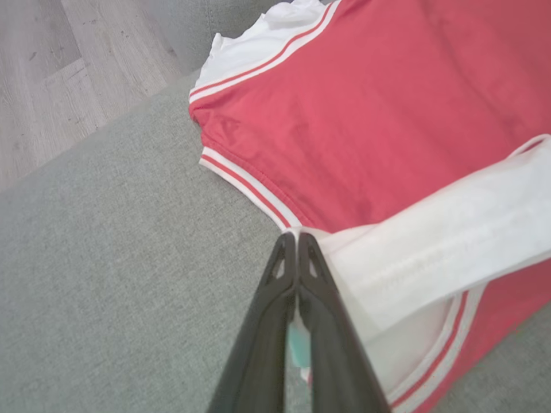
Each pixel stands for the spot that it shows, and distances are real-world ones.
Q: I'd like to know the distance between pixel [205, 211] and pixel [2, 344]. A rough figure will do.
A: 17 cm
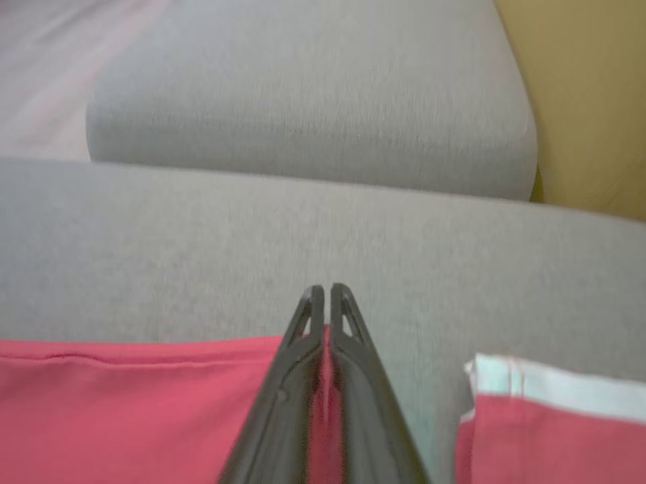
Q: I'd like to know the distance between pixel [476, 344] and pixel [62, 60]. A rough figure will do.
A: 162 cm
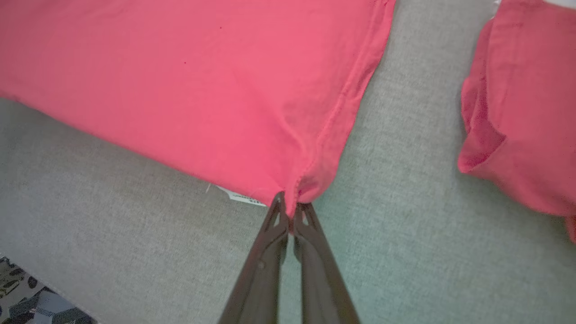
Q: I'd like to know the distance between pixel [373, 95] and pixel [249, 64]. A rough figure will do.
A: 10 cm
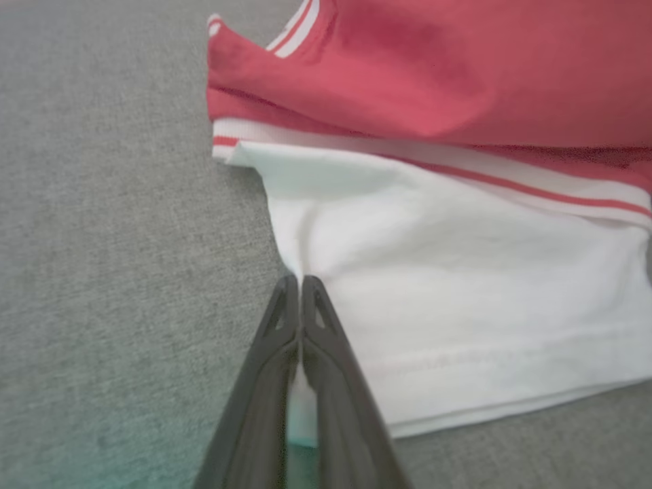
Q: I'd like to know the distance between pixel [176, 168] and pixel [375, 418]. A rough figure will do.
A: 11 cm
